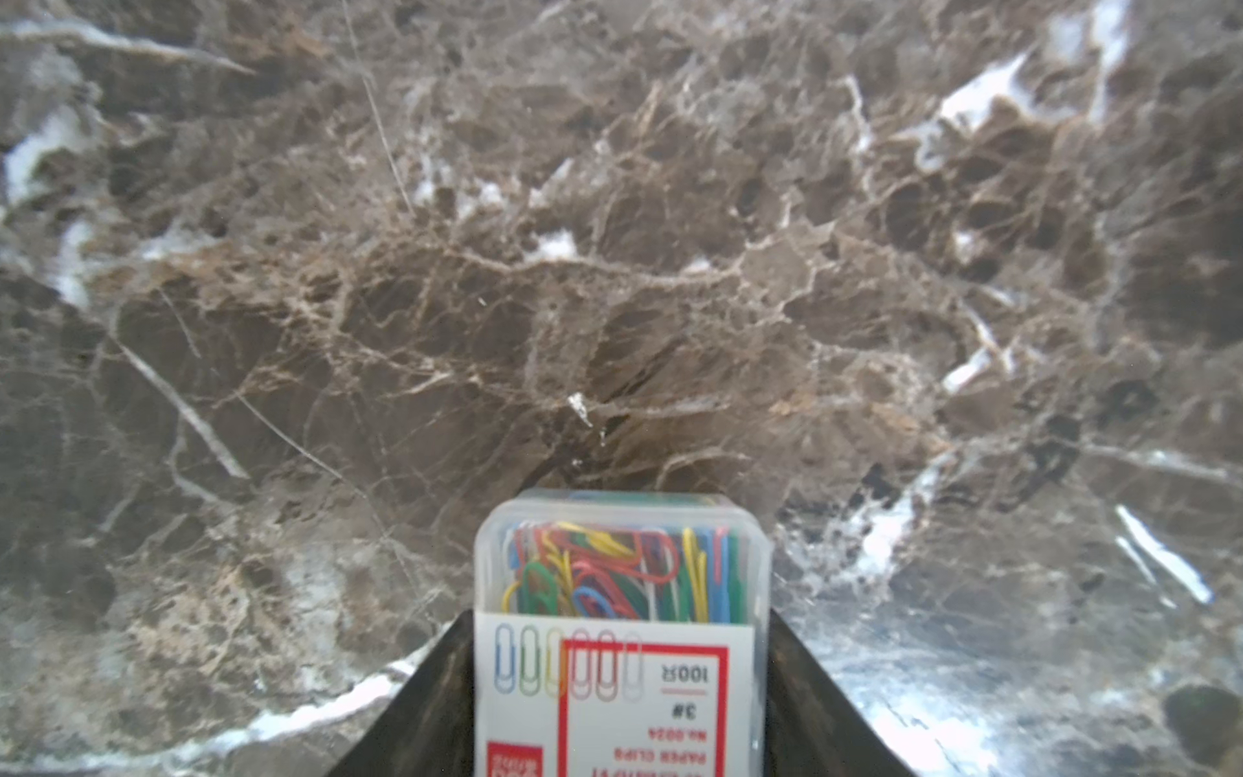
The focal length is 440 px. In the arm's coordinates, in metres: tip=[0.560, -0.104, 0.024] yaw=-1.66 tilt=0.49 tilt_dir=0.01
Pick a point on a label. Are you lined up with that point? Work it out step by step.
Label: at (597, 697)
Spot straight below the gripper: (617, 633)
Offset right in the picture ≈ -0.003 m
Offset up in the picture ≈ 0.001 m
Picture right, in the arm's axes = (cos(yaw), sin(yaw)) = (cos(-1.66), sin(-1.66)) = (-0.089, -0.996)
Picture up, in the arm's axes = (-sin(yaw), cos(yaw)) = (0.996, -0.089)
Move = offset right × picture right + offset up × picture up = -0.003 × (-0.089, -0.996) + 0.001 × (0.996, -0.089) = (0.001, 0.003) m
Goal = tip + move = (0.560, -0.104) + (0.001, 0.003) = (0.561, -0.101) m
Distance to move = √(0.001² + 0.003²) = 0.003 m
Lined up (within 0.02 m)? 0.003 < 0.02, so yes
